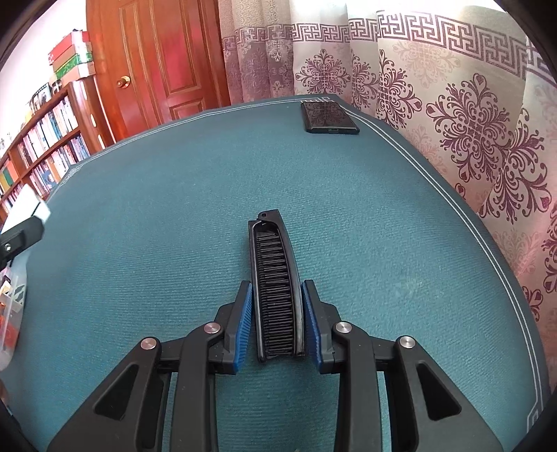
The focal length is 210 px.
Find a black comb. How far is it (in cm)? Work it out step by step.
Pixel: (275, 280)
Opposite edges: (253, 286), (299, 283)
Size in the image = sqrt((299 - 253)^2 + (286 - 283)^2) = 46 px
Real size ≈ 2.5 cm
Depth = focal length * real size / size in the image = 210 * 2.5 / 46 = 11.4 cm
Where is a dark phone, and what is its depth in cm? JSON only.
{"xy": [322, 116], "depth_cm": 30.2}
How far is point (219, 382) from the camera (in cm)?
9.4
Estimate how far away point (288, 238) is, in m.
0.14
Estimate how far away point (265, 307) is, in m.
0.11
